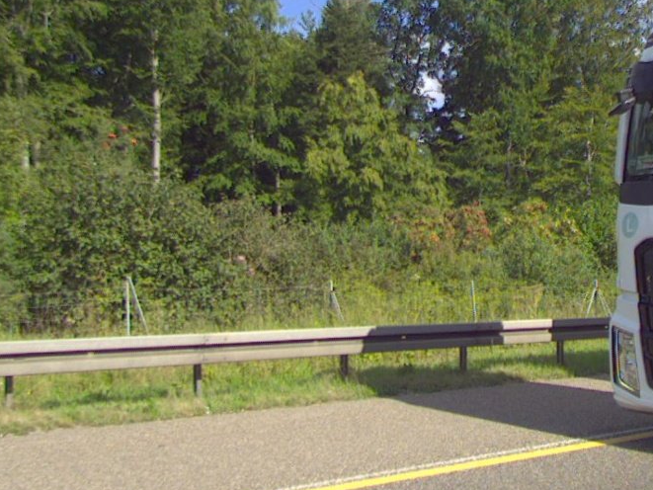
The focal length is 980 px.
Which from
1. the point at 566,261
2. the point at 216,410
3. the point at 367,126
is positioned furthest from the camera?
the point at 367,126

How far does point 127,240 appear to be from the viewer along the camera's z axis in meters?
18.2

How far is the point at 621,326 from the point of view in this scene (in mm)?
8365

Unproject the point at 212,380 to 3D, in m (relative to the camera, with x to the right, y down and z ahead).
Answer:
(-1.40, 1.62, 12.29)

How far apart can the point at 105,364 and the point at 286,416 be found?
182cm

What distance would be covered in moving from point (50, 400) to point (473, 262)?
1601cm

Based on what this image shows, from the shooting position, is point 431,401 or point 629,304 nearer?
point 629,304

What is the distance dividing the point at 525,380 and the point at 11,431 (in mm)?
6279

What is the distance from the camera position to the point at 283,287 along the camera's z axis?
20882 mm

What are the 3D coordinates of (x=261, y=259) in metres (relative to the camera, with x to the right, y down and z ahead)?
(-1.27, 0.29, 19.71)

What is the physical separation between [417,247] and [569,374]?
1496cm

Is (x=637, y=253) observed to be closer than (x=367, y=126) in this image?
Yes

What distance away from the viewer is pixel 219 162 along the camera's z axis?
74371mm

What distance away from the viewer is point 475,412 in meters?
9.75

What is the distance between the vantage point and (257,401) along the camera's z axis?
1014cm

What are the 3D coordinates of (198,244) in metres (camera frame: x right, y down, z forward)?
(-2.32, 0.00, 18.13)

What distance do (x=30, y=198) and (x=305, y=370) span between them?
9.28 metres

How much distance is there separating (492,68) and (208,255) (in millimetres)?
58052

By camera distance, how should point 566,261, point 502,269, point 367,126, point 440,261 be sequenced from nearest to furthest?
point 440,261, point 502,269, point 566,261, point 367,126

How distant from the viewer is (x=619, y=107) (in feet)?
26.9

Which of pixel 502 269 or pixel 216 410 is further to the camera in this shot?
pixel 502 269

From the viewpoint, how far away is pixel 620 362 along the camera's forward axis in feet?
27.4

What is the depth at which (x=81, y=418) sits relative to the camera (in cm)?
925
